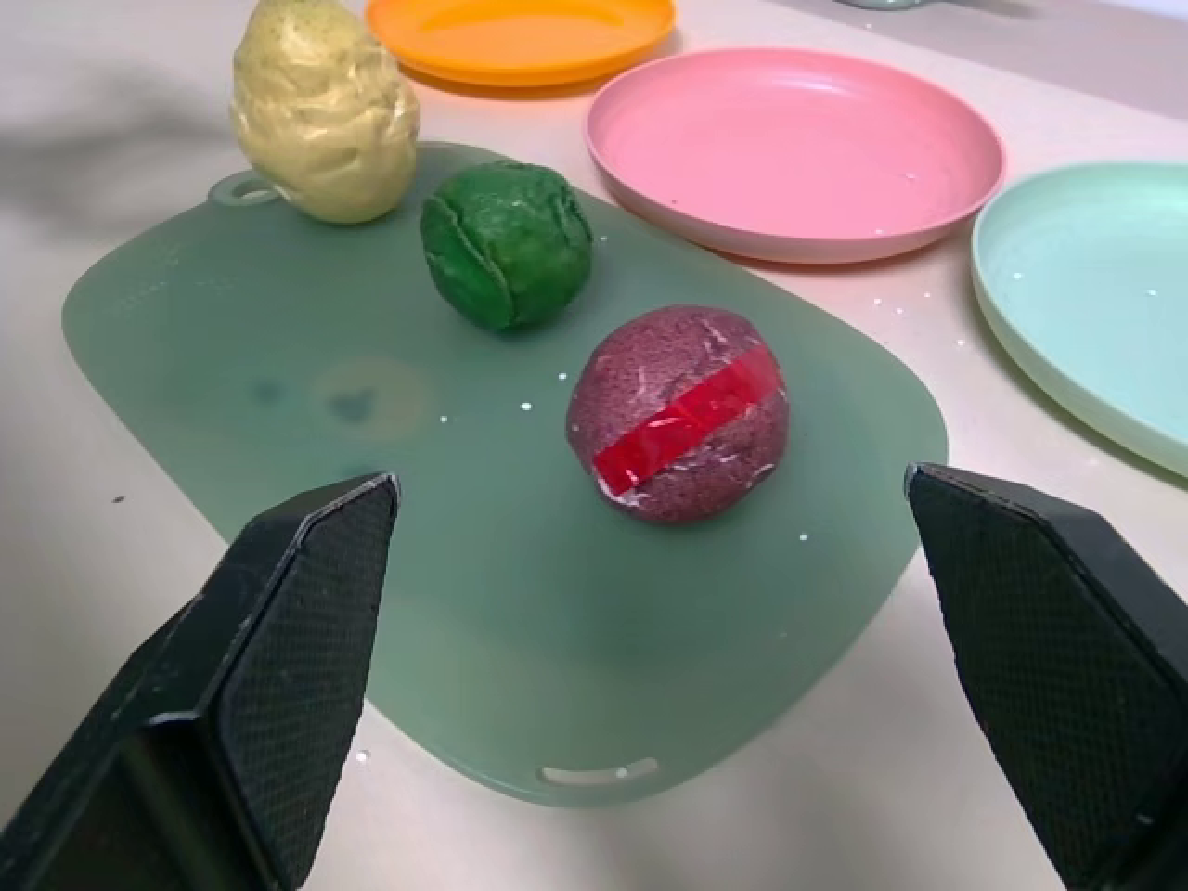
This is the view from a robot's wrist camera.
Input: Width of the red ball at 678,407 please.
A: 10 centimeters
B: 6 centimeters
C: 3 centimeters
Output: B
